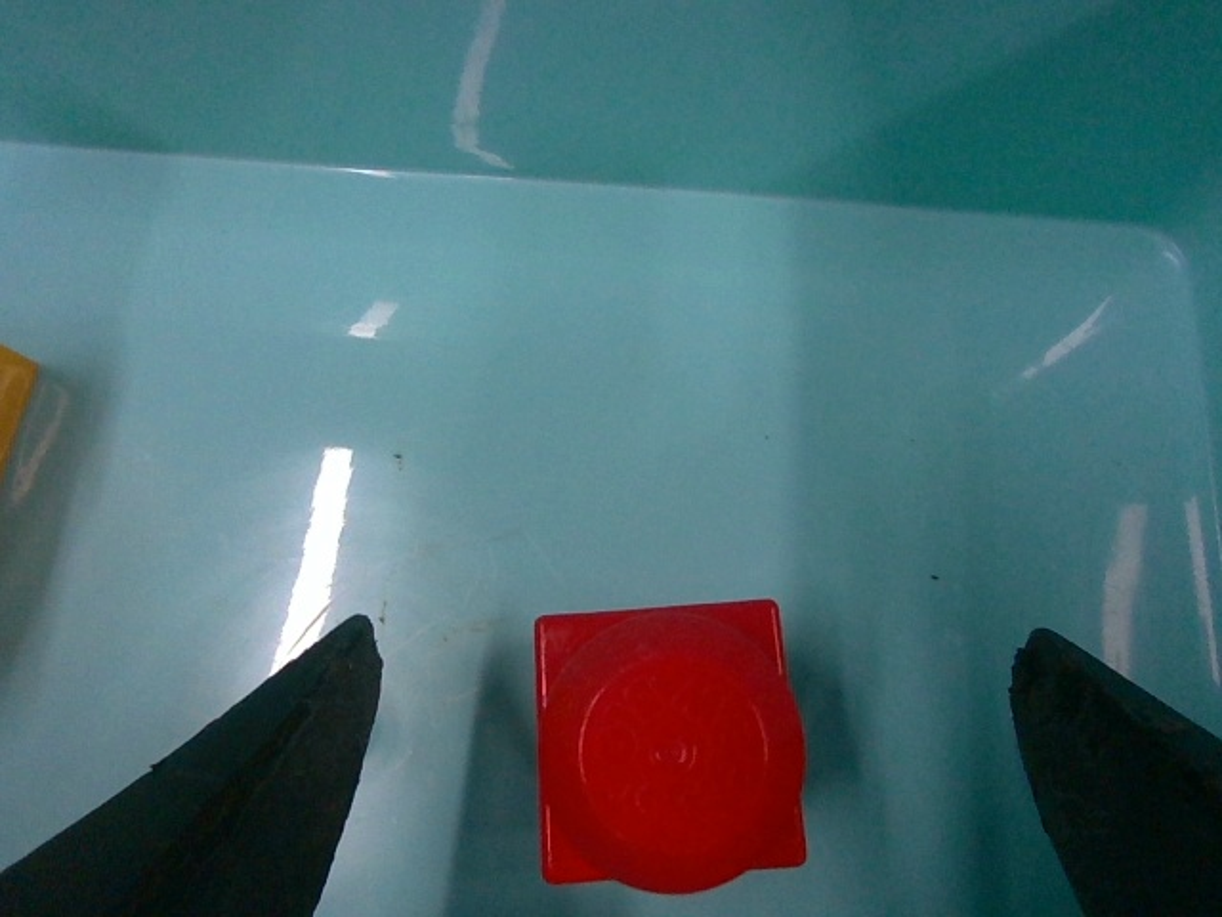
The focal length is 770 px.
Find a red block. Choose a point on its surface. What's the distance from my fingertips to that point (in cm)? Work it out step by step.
Where the fingertips would meet: at (693, 651), depth ≈ 10.1 cm
Red block: at (667, 747), depth ≈ 7.3 cm
Forward = object depth − fingertip depth = 7.3 − 10.1 = -2.8 cm
Right of the fingertips ≈ -0.5 cm
Down from the fingertips ≈ 0.3 cm
Total distance = √(forward² + right² + down²) = √((-2.8)² + (-0.5)² + 0.3²) = 2.9 cm
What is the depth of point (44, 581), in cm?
12.9
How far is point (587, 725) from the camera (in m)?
0.072
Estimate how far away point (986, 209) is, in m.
0.148
